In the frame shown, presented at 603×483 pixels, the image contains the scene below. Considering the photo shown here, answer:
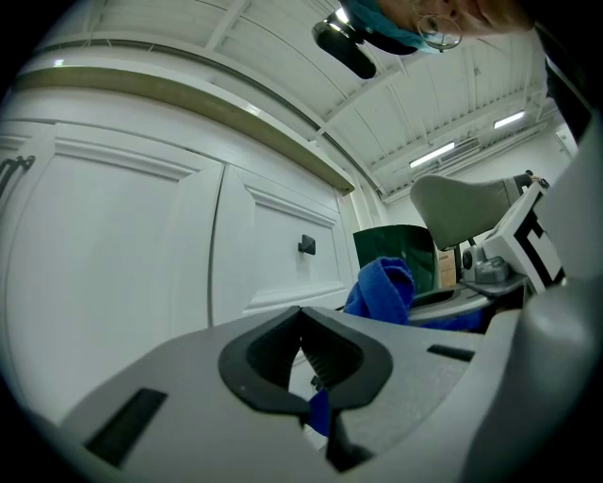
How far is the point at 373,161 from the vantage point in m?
2.73

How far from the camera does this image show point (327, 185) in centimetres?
37.7

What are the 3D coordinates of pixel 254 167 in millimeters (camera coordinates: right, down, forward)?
(-71, -116, 212)

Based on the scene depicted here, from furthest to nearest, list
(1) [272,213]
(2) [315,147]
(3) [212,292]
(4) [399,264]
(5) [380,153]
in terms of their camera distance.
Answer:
(5) [380,153]
(2) [315,147]
(1) [272,213]
(3) [212,292]
(4) [399,264]

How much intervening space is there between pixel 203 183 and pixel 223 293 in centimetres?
13.0

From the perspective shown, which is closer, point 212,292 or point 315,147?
point 212,292

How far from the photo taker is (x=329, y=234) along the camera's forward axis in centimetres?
30.8

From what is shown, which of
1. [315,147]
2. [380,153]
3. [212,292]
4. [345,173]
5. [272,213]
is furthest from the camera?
[380,153]

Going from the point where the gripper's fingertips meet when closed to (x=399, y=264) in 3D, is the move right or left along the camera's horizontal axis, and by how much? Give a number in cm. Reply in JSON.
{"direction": "right", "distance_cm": 7.2}

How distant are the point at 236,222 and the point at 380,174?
3769 mm

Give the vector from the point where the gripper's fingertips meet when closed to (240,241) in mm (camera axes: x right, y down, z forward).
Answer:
(-77, -49, 51)

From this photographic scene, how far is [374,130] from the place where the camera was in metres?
2.02

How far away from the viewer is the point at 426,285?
55.0 centimetres

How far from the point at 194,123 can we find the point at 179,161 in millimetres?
90

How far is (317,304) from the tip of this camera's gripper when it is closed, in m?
0.11

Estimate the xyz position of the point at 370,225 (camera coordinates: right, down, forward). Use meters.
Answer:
(1.317, -0.232, 2.437)

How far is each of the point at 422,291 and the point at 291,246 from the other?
2.464 ft

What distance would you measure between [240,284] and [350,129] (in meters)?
2.85

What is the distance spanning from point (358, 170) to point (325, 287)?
3265mm

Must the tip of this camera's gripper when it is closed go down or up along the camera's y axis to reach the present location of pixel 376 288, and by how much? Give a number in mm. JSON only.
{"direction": "up", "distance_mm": 23}

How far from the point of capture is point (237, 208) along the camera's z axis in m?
0.17

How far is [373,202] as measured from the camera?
294.0cm

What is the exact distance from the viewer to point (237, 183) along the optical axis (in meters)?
0.18

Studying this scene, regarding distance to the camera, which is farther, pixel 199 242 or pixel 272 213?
pixel 272 213

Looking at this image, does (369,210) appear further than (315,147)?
Yes

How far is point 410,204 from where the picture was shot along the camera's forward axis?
3.14 meters

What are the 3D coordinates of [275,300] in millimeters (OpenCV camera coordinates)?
(-29, 77, 167)
